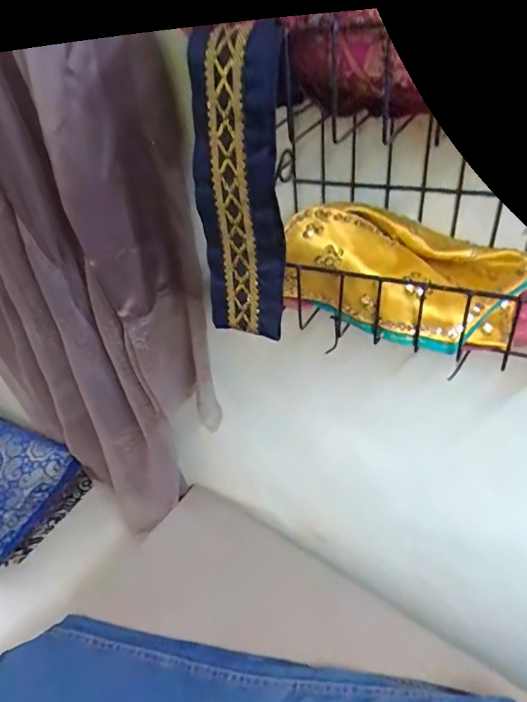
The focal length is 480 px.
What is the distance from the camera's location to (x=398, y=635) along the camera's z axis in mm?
665

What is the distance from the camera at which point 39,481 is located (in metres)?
0.84

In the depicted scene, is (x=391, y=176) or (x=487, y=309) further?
(x=391, y=176)

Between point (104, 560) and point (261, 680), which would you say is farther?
point (104, 560)

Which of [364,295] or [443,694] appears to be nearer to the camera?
[364,295]

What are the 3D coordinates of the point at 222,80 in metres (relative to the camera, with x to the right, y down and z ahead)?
(-0.020, -0.136, 0.239)

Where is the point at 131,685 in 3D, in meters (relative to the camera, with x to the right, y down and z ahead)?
(-0.151, 0.383, 0.547)

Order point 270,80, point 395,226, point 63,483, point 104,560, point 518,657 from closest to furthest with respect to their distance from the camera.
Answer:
point 270,80, point 395,226, point 518,657, point 104,560, point 63,483

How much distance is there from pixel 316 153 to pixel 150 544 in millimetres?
638

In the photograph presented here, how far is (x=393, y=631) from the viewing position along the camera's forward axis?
2.192 feet

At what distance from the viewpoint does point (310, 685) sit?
0.54 m

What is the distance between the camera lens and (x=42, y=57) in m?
0.35

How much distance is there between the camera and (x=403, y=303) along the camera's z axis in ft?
0.97

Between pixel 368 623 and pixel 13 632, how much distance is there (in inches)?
22.23

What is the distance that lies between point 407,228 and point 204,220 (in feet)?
0.45

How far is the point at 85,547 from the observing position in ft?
2.71

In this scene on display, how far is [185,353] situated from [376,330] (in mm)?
304

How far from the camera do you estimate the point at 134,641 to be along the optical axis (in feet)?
1.93

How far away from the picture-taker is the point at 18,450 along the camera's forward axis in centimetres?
89.3

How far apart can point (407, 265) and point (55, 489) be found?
2.609 ft

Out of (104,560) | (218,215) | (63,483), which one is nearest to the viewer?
(218,215)

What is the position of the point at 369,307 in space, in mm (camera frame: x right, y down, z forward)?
(68, -28, 305)

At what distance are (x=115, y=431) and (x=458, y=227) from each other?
1.857 feet
